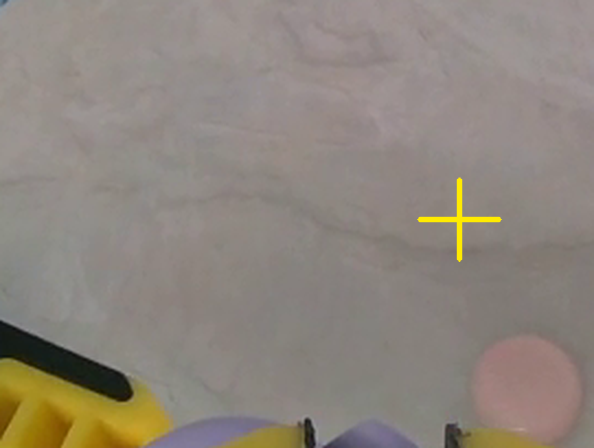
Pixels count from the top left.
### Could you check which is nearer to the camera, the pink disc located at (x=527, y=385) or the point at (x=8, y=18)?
the pink disc located at (x=527, y=385)

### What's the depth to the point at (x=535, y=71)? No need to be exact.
19in

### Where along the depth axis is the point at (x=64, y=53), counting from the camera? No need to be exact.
25in

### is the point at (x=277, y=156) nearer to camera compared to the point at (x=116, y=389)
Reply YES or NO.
NO

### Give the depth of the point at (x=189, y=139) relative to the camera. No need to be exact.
21in

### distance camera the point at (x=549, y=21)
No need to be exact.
20in

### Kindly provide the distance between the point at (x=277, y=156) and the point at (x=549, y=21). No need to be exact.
7in

